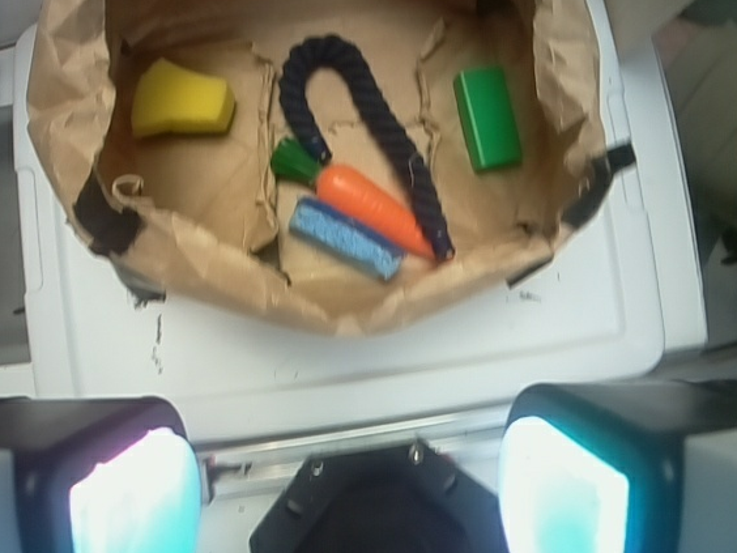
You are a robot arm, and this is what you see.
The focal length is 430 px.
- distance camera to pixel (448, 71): 29cm
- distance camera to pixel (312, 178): 26cm
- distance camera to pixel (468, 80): 27cm
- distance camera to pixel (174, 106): 25cm
